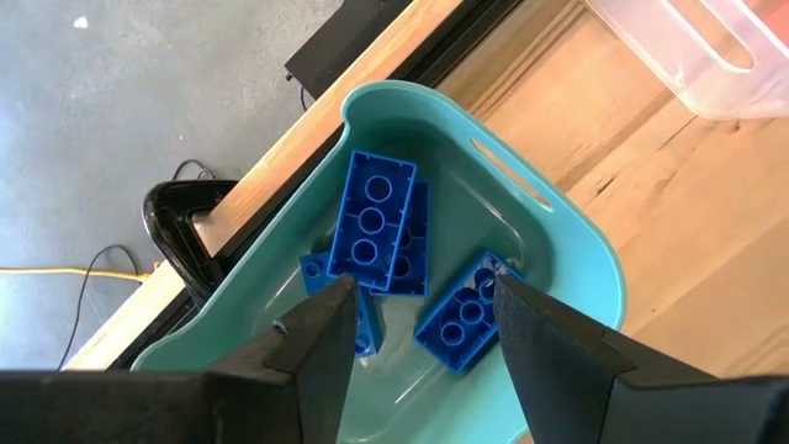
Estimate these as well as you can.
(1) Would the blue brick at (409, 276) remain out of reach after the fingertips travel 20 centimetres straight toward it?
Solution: no
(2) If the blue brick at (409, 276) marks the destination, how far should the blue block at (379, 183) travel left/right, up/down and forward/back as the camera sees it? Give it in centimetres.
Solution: right by 1.6, down by 4.9, forward by 2.3
